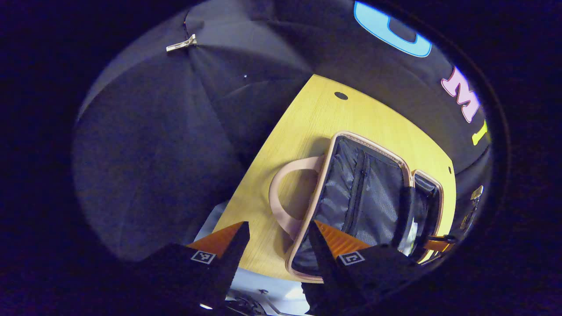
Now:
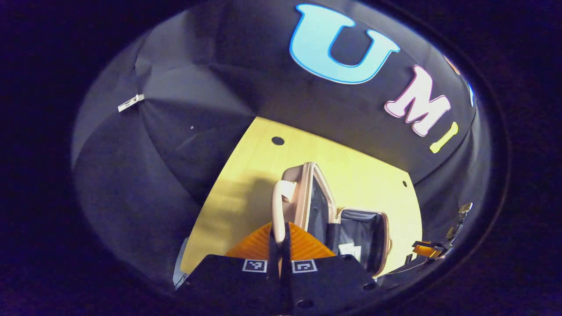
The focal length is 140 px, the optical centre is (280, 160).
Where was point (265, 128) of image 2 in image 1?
[325, 85]
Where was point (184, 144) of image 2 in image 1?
[236, 93]
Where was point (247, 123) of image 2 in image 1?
[305, 79]
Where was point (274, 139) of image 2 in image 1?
[337, 94]
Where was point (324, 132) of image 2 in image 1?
[384, 97]
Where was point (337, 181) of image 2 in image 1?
[399, 147]
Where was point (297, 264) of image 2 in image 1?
on the gripper
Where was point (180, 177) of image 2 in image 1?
[227, 128]
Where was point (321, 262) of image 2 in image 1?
on the gripper
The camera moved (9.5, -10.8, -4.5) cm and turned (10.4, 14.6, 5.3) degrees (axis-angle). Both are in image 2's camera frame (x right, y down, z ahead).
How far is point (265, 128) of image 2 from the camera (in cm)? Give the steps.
Match in image 1: (325, 85)
Lens distortion: too large to triangulate
Depth by eye: about 64.9 cm
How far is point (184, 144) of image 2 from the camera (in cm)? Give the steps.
Match in image 1: (236, 93)
Lens distortion: too large to triangulate
Depth by eye: about 47.7 cm
